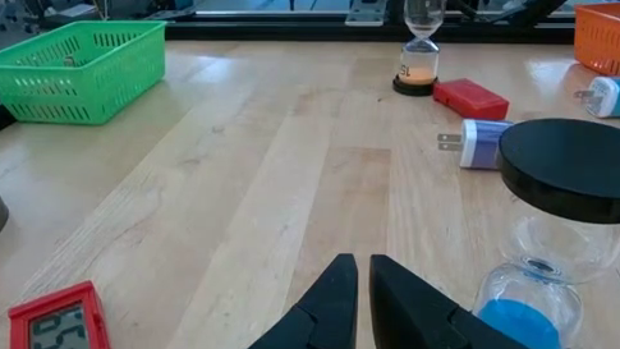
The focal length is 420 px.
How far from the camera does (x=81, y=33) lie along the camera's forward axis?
47.3 cm

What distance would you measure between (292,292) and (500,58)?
0.40 m

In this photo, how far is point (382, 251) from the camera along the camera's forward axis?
22.5 cm

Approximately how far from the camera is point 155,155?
328 mm

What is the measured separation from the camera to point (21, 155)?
1.116ft

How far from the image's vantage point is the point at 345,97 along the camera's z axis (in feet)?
1.32

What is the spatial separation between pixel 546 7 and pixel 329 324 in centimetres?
56.1

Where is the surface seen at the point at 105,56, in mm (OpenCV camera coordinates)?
(-175, -101, 364)

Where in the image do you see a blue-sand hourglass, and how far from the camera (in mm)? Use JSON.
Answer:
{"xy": [568, 235], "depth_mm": 117}

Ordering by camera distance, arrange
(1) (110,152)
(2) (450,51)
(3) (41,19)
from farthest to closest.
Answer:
(3) (41,19), (2) (450,51), (1) (110,152)

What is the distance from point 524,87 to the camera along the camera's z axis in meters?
0.40

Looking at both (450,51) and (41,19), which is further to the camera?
(41,19)

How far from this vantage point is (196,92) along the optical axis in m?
0.43

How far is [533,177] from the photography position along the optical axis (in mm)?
107

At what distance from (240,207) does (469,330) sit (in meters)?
0.21

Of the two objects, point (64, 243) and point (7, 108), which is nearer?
point (64, 243)

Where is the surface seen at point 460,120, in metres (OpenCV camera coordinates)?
(0.128, -0.045, 0.351)

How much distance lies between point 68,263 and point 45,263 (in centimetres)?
1.3
